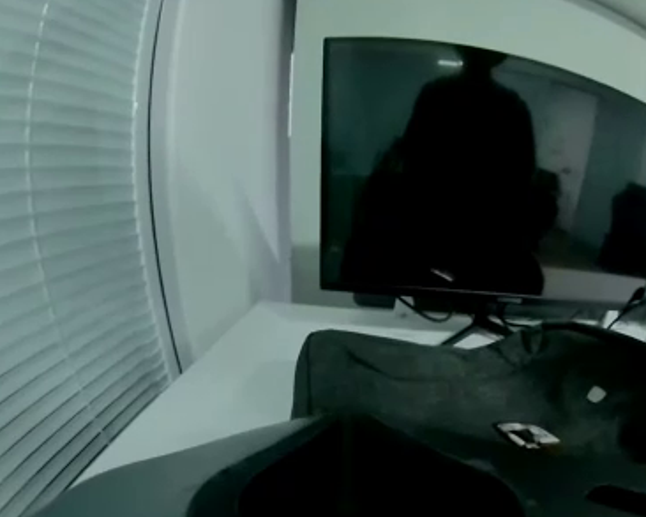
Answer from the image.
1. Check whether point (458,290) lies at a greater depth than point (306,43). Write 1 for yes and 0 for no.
0
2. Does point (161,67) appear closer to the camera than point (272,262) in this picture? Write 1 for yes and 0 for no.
1
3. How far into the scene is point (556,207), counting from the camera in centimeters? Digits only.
31.7
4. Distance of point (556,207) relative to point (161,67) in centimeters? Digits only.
61.0
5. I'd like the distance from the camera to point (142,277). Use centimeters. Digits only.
34.9
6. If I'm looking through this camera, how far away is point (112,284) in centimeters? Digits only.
29.6
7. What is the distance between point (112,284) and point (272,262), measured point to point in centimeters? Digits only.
46.2
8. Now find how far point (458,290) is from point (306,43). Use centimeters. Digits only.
71.8
